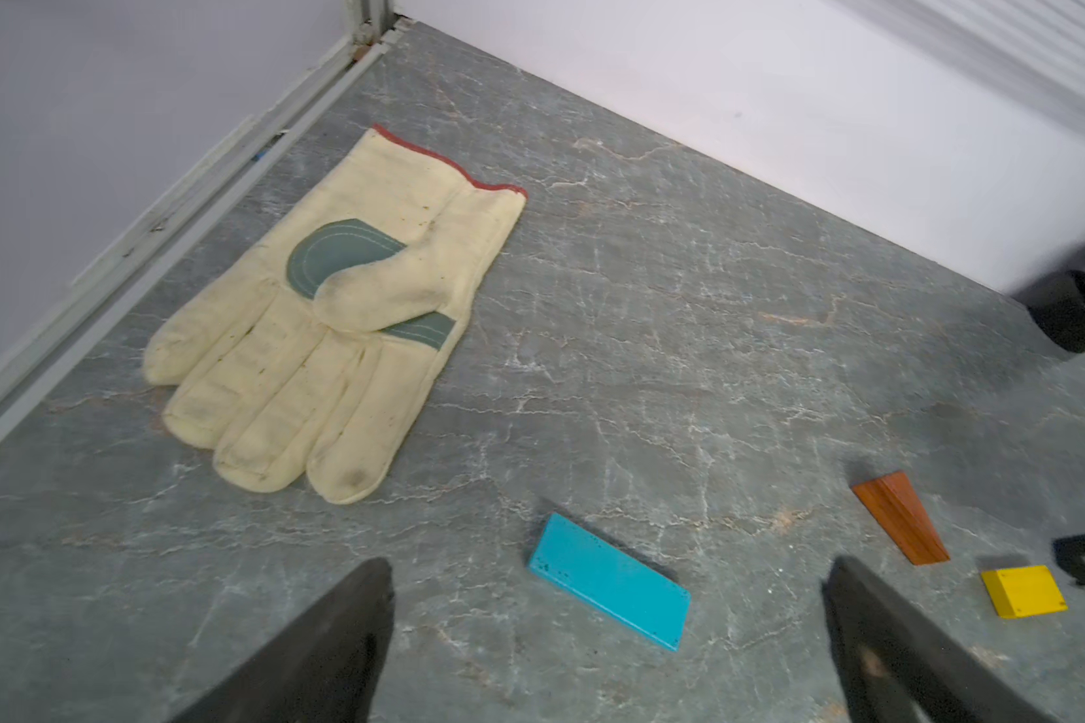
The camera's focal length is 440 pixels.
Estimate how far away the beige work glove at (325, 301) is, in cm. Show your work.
True size ≈ 24.7 cm
Edges: (228, 481), (411, 145)
Apparent size = √((411 - 228)² + (481 - 145)²) = 383 px
Depth = focal length · true size / apparent size = 440 · 24.7 / 383 = 28.4 cm
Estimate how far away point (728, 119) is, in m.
0.497
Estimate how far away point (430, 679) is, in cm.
20.8
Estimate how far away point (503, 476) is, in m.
0.264
